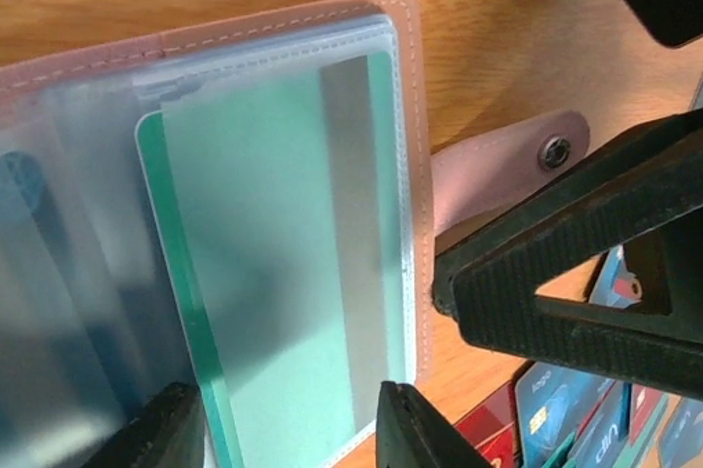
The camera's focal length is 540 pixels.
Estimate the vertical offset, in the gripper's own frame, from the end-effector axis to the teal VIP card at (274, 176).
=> 0.037 m up.
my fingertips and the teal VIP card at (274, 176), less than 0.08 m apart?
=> Yes.
